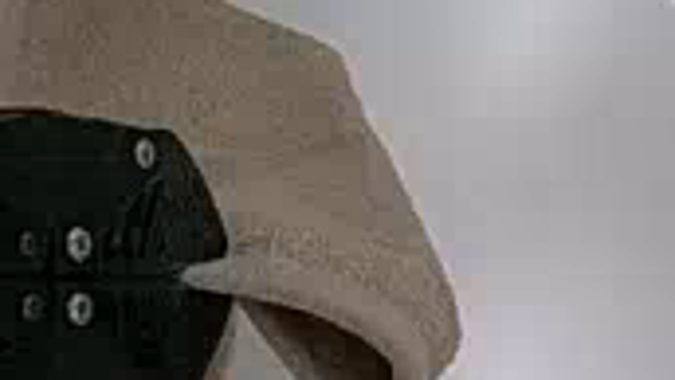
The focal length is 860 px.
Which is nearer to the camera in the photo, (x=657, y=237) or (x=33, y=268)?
(x=33, y=268)

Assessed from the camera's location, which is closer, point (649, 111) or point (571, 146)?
point (571, 146)

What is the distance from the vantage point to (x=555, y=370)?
0.467m

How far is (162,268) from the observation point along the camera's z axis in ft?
0.656

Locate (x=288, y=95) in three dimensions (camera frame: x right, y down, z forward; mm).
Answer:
(-22, -46, 443)

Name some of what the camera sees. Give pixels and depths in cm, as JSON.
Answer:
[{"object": "towel", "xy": [260, 99], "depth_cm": 43.3}]

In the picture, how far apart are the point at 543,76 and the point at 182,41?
30.8cm

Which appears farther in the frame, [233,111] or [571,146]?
[571,146]

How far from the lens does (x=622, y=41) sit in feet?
2.475

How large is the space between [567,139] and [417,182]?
0.556 feet

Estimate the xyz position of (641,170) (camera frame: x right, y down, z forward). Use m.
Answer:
(0.238, -0.017, 0.645)

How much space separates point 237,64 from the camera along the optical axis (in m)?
0.442

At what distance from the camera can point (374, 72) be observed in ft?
1.750

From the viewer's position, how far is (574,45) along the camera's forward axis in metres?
0.698

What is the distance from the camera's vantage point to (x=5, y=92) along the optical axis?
36.7 centimetres

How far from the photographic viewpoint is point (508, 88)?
60.5 centimetres

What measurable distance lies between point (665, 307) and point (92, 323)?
0.466 metres
